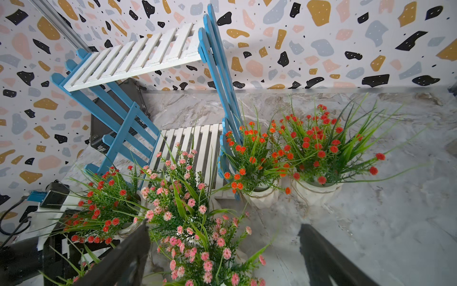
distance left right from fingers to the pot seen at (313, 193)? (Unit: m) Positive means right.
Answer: +0.153
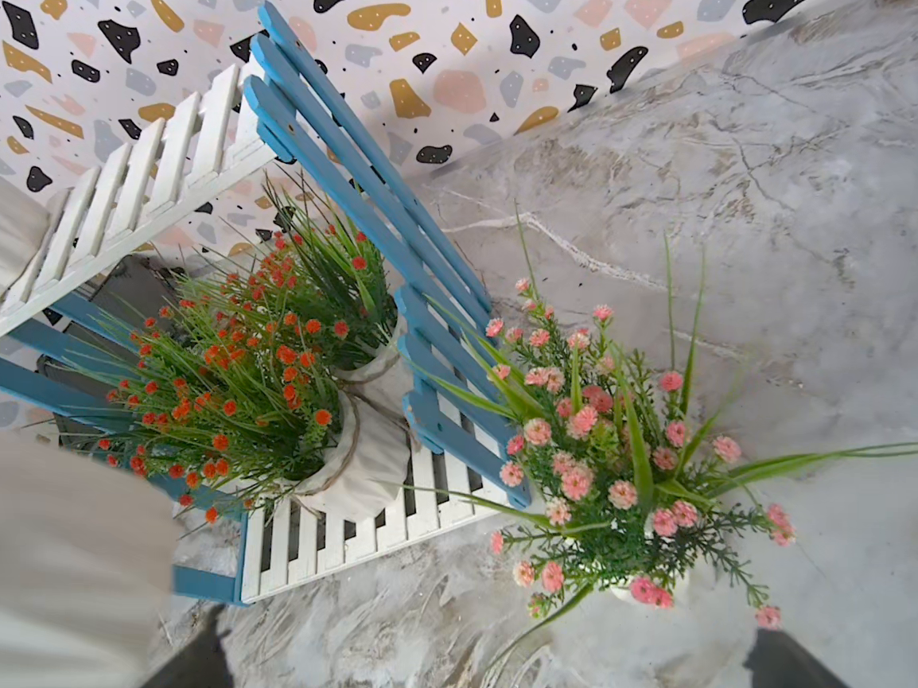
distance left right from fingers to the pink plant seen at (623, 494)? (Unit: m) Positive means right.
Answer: +0.051
